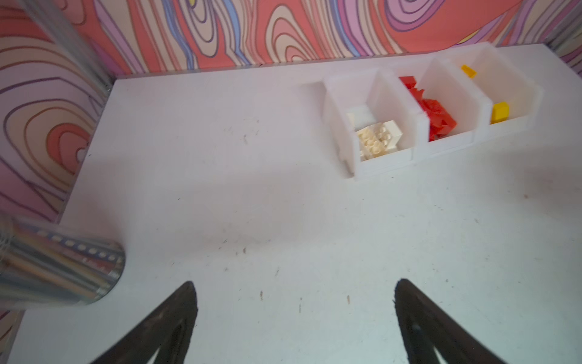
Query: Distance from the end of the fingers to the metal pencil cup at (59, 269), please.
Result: Close to 30.0 centimeters.
